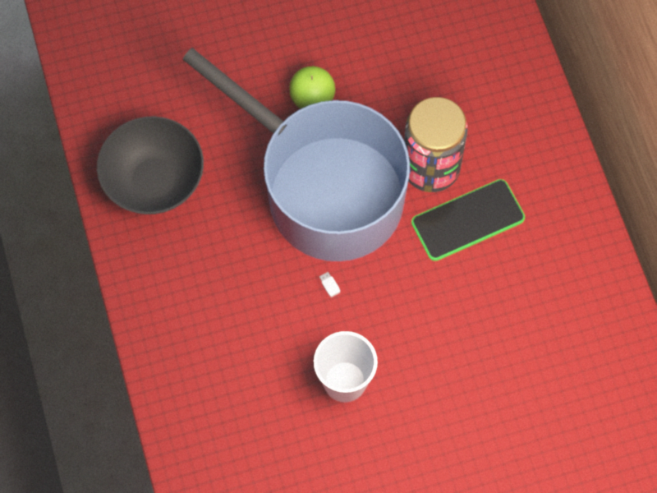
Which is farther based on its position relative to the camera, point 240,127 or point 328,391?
point 240,127

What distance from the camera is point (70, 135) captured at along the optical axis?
2.30 meters

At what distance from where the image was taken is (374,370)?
2.07 m

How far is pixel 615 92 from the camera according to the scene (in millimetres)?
2346

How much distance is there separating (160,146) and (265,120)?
0.19m

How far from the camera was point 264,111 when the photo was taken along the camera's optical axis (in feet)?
7.16

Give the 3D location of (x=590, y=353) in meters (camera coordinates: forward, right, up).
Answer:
(2.178, 0.363, -0.149)

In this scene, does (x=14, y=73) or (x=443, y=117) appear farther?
(x=14, y=73)

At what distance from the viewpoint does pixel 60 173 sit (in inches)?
127.57

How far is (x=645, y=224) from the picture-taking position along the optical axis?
2.38m

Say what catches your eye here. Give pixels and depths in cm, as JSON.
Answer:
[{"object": "pot", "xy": [327, 172], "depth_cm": 227.4}, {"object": "phone", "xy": [467, 219], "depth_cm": 224.2}]

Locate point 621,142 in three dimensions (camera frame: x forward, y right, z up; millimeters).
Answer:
(2386, 445, 158)

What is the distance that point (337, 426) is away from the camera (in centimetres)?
214.2

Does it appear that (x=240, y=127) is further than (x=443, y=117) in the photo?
Yes

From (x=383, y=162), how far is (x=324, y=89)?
13.6 centimetres

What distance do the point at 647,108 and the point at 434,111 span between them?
317 millimetres

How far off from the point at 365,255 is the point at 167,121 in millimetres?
344

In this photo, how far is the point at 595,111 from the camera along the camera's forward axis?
2.47 m
